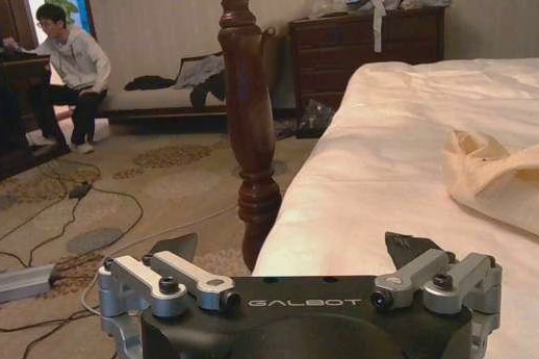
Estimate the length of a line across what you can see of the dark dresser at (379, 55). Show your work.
Physical span ≈ 115.1 cm
Edge pixels: (294, 66), (443, 48)
Span in the image = √((443 − 294)² + (66 − 48)²) = 150 px
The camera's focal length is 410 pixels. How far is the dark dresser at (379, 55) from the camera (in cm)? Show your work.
Distance from the camera = focal length × physical span ÷ span in the image = 410 × 115.1 ÷ 150 = 314.6 cm
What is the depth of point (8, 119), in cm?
322.7
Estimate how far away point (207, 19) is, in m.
3.983
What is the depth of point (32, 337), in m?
1.231
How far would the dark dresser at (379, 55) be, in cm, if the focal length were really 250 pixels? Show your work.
Distance from the camera = focal length × physical span ÷ span in the image = 250 × 115.1 ÷ 150 = 191.8 cm
